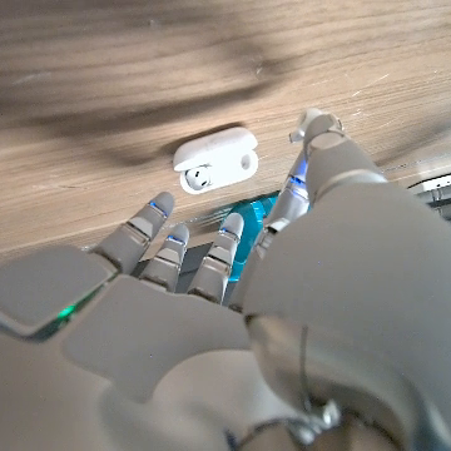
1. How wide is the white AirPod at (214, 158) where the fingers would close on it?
4.1 cm
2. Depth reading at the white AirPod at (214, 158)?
19.7 cm
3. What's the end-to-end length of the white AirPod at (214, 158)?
5.8 cm
